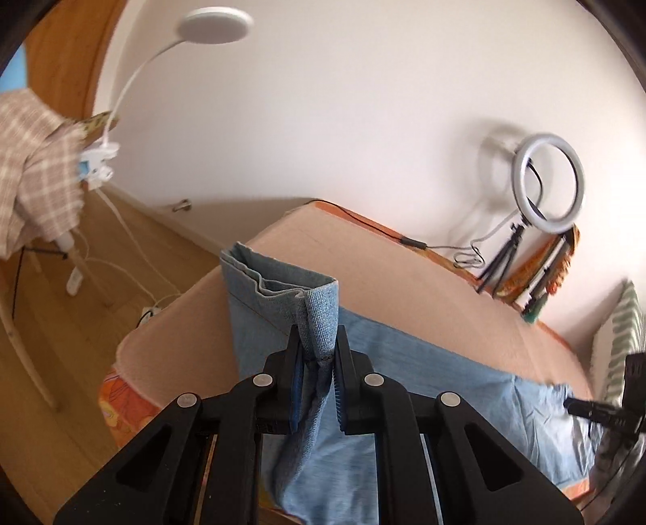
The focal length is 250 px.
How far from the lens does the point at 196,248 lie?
2.812 ft

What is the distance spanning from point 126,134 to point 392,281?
4.038ft

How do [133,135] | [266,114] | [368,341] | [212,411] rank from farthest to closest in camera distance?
[133,135] > [266,114] > [368,341] > [212,411]

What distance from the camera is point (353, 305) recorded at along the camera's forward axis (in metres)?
0.331

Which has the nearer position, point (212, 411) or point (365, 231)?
point (212, 411)

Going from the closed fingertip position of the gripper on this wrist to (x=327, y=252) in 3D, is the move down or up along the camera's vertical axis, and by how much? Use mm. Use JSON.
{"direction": "up", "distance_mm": 59}

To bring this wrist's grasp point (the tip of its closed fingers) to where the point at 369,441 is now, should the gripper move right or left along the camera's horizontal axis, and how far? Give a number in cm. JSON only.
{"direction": "right", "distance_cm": 4.4}

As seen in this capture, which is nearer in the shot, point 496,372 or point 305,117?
point 496,372

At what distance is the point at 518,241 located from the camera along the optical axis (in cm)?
47.3

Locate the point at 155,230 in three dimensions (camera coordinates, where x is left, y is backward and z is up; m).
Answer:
(0.658, -0.837, 0.146)

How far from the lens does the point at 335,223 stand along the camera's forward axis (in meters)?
0.546

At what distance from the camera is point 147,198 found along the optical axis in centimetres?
86.6

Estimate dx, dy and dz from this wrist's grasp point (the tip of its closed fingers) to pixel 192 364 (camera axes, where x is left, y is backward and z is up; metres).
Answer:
(0.112, -0.059, -0.053)

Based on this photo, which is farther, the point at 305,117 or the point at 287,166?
the point at 287,166

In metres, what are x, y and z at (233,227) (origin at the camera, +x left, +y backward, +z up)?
(0.291, -0.808, 0.132)

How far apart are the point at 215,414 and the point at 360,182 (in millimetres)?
645

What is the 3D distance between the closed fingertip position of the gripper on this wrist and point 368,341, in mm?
160

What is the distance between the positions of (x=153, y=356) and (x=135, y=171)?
3.462ft

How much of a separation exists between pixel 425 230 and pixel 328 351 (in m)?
0.624

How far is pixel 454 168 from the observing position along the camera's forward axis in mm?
536

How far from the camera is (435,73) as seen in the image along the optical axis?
16.97 inches

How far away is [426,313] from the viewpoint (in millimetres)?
377

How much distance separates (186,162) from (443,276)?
0.885 m

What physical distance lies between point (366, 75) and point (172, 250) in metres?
0.843

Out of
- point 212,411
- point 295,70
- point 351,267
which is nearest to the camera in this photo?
point 212,411

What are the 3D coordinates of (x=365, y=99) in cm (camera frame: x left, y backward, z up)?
(-12.2, -52.0, 42.8)

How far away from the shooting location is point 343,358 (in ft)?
0.297
